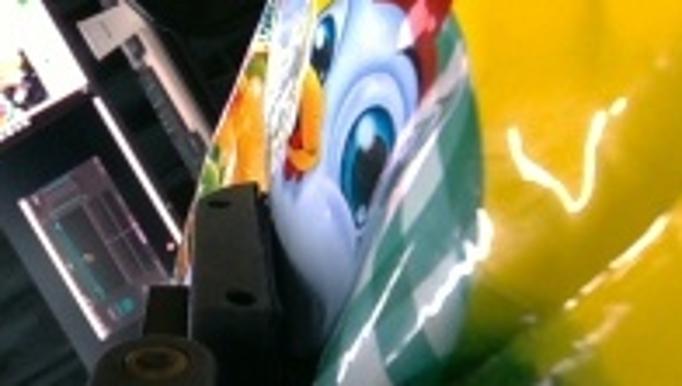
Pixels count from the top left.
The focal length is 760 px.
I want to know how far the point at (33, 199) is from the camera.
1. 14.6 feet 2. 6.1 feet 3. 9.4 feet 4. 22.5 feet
2.
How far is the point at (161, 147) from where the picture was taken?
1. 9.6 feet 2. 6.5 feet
2.
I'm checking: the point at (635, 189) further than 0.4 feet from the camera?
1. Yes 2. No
2.
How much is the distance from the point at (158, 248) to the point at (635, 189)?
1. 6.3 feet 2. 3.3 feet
1.
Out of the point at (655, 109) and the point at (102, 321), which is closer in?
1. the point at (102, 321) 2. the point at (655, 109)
2.
